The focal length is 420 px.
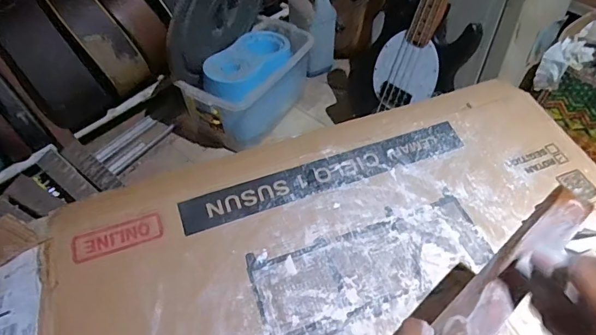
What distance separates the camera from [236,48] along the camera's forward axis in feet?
4.234

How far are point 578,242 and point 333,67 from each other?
1035 mm

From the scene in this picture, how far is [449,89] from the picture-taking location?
1055 millimetres

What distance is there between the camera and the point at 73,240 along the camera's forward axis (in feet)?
2.123

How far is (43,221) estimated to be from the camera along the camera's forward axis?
67.0 cm

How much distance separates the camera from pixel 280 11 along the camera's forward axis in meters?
1.652

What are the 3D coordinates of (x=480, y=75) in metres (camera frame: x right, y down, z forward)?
(0.525, -0.266, 1.222)

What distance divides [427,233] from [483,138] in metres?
0.229

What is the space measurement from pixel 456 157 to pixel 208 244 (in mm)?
450

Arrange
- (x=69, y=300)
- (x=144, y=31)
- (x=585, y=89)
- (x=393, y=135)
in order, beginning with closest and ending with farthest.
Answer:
(x=69, y=300) → (x=393, y=135) → (x=585, y=89) → (x=144, y=31)

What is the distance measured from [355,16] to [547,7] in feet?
2.017

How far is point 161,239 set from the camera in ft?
2.139

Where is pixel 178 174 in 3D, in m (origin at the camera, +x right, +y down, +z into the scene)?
(-0.210, 0.013, 0.744)

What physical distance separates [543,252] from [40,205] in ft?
3.811

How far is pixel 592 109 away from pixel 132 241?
46.97 inches

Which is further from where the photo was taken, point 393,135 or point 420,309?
point 393,135

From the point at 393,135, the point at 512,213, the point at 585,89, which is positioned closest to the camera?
the point at 512,213

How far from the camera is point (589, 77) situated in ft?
3.637

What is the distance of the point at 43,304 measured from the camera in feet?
1.974

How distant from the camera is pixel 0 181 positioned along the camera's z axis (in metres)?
1.102

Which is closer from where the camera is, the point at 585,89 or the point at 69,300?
the point at 69,300

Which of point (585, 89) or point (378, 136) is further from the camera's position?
point (585, 89)

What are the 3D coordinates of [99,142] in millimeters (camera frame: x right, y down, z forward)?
(-588, -75, 1259)
